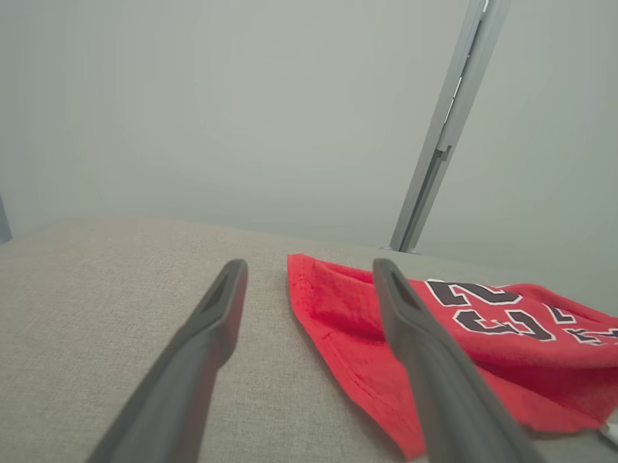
Query: I need the actual distance from the spot at column 350, row 407 to the jersey located at column 483, row 348, not the on-screen one. In mm, please.
Result: Around 103 millimeters, point to point.
Query: What's the straight distance from the spot at column 262, row 74 over to the spot at column 358, row 422? In mm, please.
Result: ~589 millimeters
Query: depth of the spot at column 547, row 321 relative to the jersey located at column 483, row 348, how much more
In mm, please.
Result: Just about 37 millimeters.
Query: How far off is the spot at column 350, row 407 from whoever took this picture? In mm, please.
Result: Its depth is about 221 millimeters.
Query: What's the depth to the spot at column 262, row 74? In mm, please.
Result: The spot at column 262, row 74 sits about 600 millimeters away.
Query: Does the spot at column 457, row 77 lie farther from the camera than the spot at column 358, row 422? Write 1 for yes and 0 for no.
Result: 1
